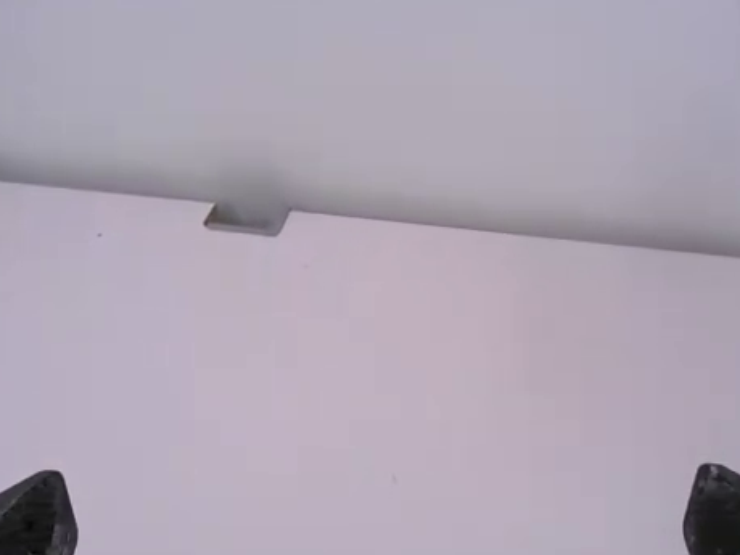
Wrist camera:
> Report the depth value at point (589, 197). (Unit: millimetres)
I'd say 460 millimetres.
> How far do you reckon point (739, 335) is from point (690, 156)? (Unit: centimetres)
Estimated: 12 centimetres.
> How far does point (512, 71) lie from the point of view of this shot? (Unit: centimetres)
It's roughly 41 centimetres from the lens.
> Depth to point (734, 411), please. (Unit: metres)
The camera is 0.35 metres from point (734, 411).
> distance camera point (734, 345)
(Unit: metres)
Estimated at 0.38 metres.
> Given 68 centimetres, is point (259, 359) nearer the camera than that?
Yes.
